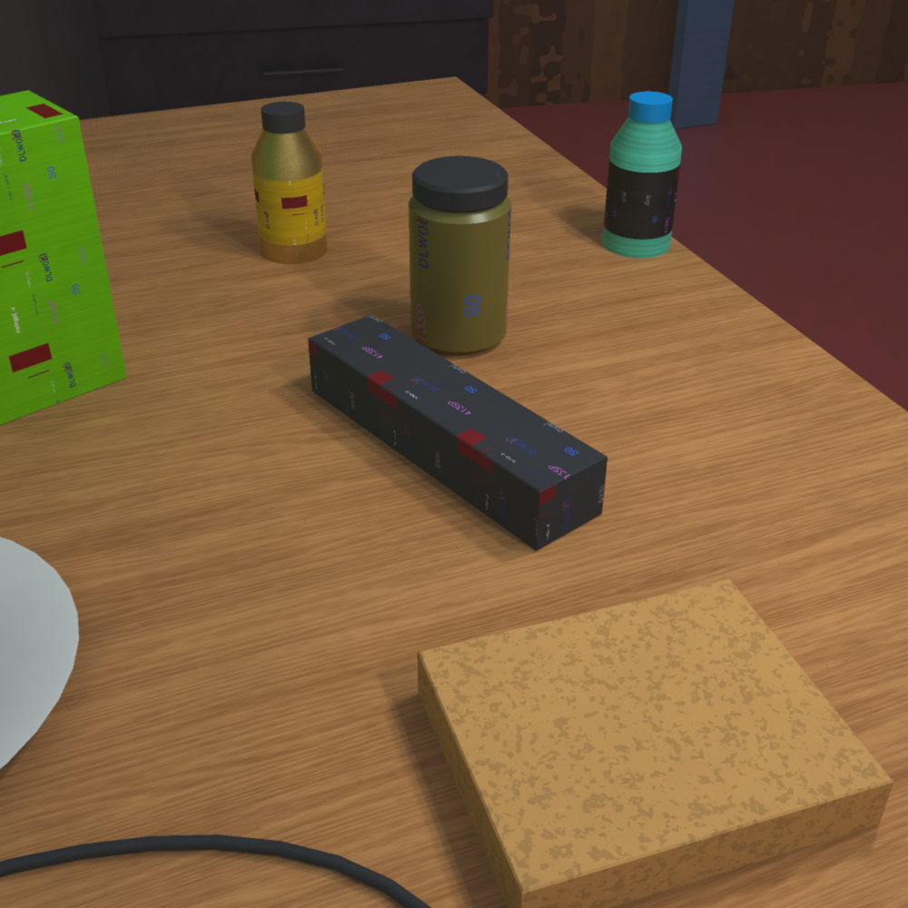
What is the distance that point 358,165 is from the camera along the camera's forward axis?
996mm

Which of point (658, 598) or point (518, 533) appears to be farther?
point (518, 533)

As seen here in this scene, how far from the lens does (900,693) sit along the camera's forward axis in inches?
19.12

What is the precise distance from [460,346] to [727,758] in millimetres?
354

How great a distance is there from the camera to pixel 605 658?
0.466m

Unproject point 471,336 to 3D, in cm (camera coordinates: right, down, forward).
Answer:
(1.1, -7.3, 70.8)

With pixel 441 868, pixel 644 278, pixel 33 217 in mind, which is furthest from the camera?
pixel 644 278

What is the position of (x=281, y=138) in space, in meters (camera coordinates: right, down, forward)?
(-0.119, -0.219, 0.787)

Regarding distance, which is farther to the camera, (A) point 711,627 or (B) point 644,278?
(B) point 644,278

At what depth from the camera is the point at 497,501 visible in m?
0.572

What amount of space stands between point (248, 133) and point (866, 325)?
5.204 feet

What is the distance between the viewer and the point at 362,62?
7.556 feet

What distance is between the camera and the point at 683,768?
0.420 metres

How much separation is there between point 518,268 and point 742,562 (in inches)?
13.52

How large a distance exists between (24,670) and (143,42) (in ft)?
6.483

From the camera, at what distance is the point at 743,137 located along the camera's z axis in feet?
10.439

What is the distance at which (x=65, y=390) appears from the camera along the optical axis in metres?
0.672
